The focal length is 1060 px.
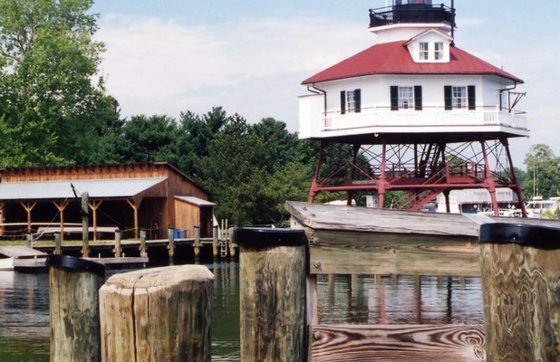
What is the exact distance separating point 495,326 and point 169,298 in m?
1.41

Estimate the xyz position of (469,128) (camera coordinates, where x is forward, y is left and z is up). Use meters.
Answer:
(48.26, -8.67, 2.42)

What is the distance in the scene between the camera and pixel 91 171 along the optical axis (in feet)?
193

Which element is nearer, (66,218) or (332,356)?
(332,356)

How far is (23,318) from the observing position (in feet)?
84.6

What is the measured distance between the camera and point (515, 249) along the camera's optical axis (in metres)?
3.96

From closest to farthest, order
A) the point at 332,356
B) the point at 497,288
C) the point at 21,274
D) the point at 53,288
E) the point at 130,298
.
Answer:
the point at 130,298 < the point at 497,288 < the point at 332,356 < the point at 53,288 < the point at 21,274

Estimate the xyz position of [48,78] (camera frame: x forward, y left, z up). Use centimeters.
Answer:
(6147, 1322, 588)

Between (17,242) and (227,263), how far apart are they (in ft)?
36.9

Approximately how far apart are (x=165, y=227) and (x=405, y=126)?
54.1ft

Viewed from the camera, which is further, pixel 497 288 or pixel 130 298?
pixel 497 288

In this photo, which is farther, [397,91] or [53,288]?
[397,91]

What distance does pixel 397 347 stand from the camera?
529 centimetres

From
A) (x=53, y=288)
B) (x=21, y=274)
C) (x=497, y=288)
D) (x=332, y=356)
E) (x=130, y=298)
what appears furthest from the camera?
(x=21, y=274)

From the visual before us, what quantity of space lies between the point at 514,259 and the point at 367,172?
48.6 meters

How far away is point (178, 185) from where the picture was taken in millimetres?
58617

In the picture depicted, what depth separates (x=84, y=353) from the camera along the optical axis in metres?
7.61

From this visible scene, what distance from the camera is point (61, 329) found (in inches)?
302

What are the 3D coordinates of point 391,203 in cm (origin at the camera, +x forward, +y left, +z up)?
(7354, -770, -154)

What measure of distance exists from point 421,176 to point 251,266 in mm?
43716

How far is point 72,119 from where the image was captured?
6428 centimetres

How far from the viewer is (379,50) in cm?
5185

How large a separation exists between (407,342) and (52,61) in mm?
58604
